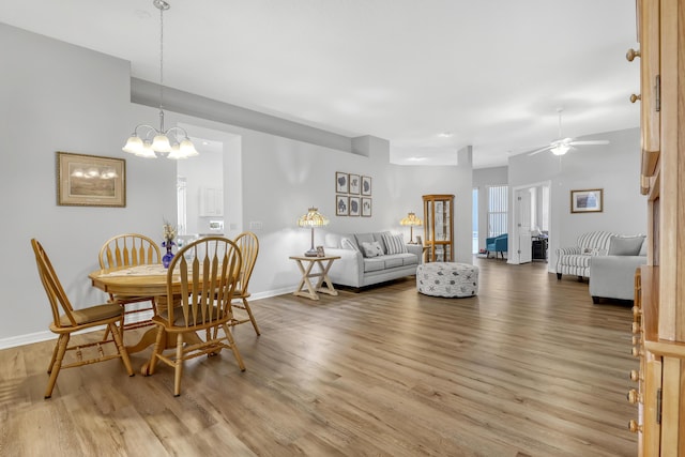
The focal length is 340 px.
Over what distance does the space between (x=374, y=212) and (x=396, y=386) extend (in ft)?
17.4

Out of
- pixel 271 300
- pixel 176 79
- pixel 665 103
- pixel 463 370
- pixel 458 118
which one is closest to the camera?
pixel 665 103

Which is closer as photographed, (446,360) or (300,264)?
(446,360)

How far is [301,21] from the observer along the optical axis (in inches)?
121

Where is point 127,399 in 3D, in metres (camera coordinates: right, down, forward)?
(-1.37, 1.09, 2.15)

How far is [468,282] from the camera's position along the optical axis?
5070mm

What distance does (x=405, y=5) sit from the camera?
9.37 ft

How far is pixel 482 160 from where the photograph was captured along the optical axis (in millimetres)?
9961

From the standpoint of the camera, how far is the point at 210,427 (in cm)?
186

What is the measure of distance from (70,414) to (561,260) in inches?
295

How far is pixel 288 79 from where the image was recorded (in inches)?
169

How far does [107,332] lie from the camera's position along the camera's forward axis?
9.95ft

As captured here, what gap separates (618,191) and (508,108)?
3517 millimetres

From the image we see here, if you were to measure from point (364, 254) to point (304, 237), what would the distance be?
1.12m

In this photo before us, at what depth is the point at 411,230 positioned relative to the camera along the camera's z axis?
795 cm

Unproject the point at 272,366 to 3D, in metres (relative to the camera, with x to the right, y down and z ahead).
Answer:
(-0.55, 1.08, 2.64)

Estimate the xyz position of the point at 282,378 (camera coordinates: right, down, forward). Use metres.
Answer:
(-0.44, 1.08, 2.44)

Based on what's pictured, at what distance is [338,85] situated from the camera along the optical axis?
4.49 metres

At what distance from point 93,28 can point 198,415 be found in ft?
11.7

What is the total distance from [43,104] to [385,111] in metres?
4.38

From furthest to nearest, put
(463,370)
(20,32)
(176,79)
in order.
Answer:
(176,79), (20,32), (463,370)

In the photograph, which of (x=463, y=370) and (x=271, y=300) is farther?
(x=271, y=300)

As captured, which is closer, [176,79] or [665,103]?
[665,103]
